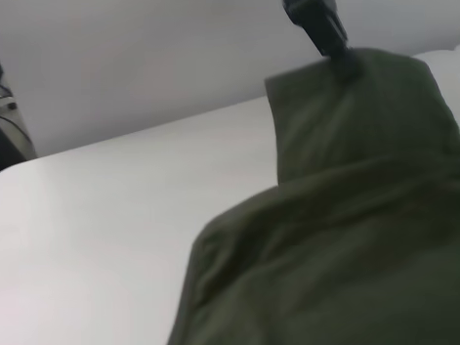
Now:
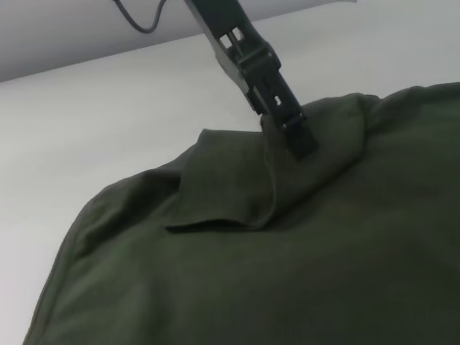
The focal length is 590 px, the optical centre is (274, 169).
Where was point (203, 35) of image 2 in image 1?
hidden
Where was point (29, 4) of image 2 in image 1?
[144, 63]
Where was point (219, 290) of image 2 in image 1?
out of view
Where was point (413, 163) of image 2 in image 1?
out of view
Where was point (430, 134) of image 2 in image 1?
out of view
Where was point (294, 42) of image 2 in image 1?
hidden
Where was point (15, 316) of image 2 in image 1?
out of view
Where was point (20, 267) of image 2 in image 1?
[144, 315]
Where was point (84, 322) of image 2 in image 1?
out of view
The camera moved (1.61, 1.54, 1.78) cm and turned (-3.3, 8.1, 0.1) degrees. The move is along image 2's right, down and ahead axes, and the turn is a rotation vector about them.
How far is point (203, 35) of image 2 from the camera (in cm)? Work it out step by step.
Same point in image 1: hidden, so can't triangulate
Estimated depth ≈ 73.6 cm
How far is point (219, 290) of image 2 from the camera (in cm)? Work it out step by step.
Same point in image 1: out of view, so can't triangulate
Estimated depth ≈ 33.4 cm
